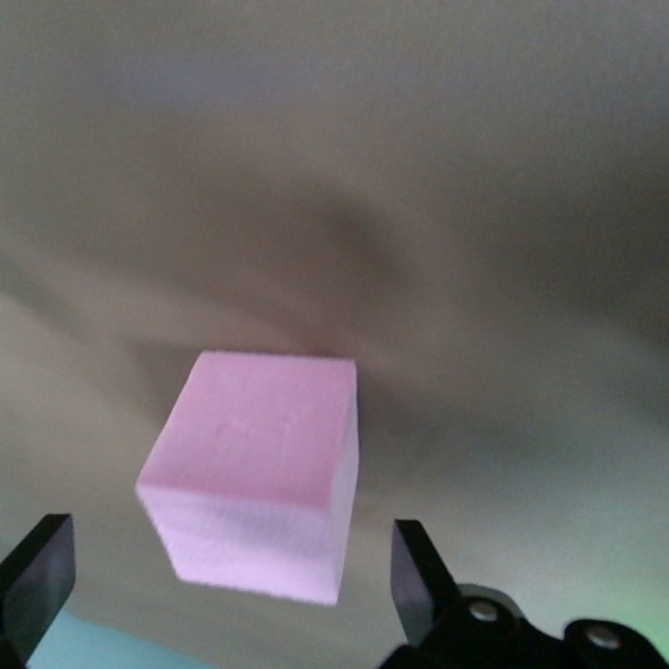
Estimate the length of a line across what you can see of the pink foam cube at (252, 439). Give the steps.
Physical size ≈ 7.3 cm
Endpoints: (230, 588), (265, 354)
Apparent size = sqrt((265 - 230)^2 + (588 - 354)^2) = 237 px
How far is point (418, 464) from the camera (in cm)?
20.4
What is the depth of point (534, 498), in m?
0.202
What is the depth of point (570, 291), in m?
0.141
